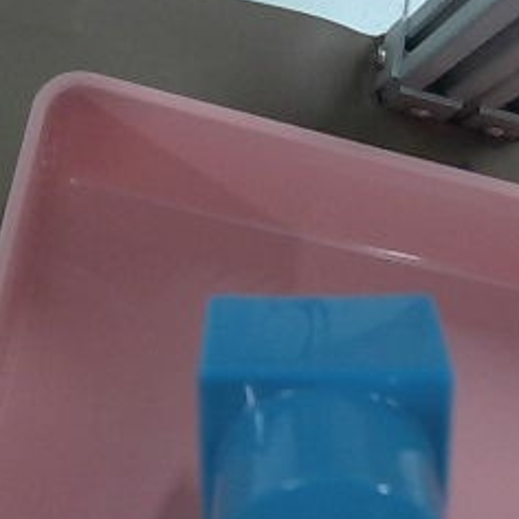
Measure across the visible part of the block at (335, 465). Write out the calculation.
Real size ~ 4.0 cm
Opposite edges: (201, 465), (447, 465)
Apparent size = 447 - 201 = 246 px
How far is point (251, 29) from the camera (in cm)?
41.4
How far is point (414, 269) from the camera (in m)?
0.402
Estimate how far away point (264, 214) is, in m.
0.379
